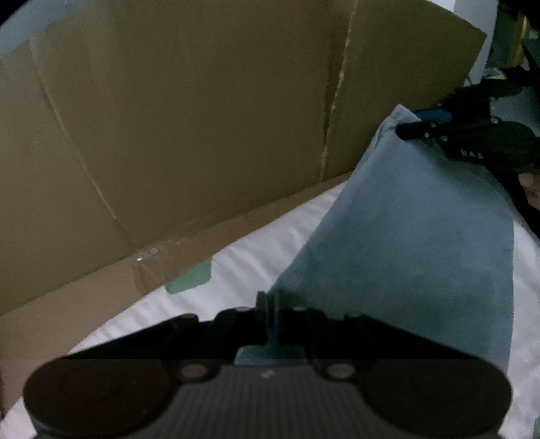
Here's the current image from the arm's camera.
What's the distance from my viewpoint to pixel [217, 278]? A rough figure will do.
19 cm

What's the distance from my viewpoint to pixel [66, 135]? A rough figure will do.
12 cm

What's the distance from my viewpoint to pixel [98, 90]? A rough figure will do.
12 cm

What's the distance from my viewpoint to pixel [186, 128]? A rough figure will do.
17 cm

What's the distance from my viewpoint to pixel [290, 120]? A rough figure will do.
22 cm

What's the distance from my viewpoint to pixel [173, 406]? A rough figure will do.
4 cm

